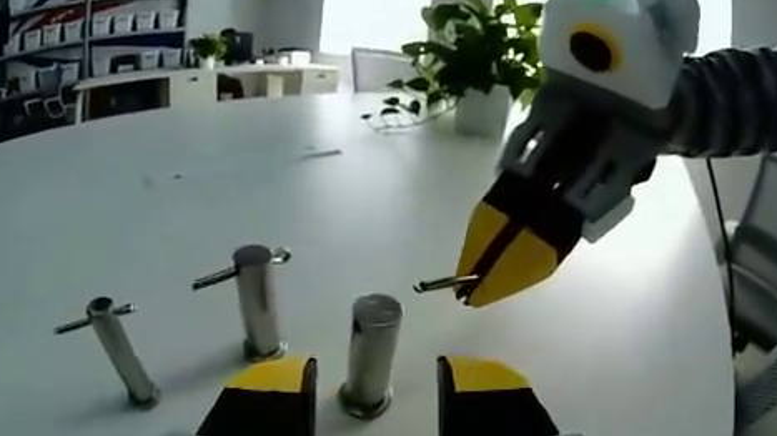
Give me the width of the metal pin at (366, 391), please. Use meters. Number only.
0.017
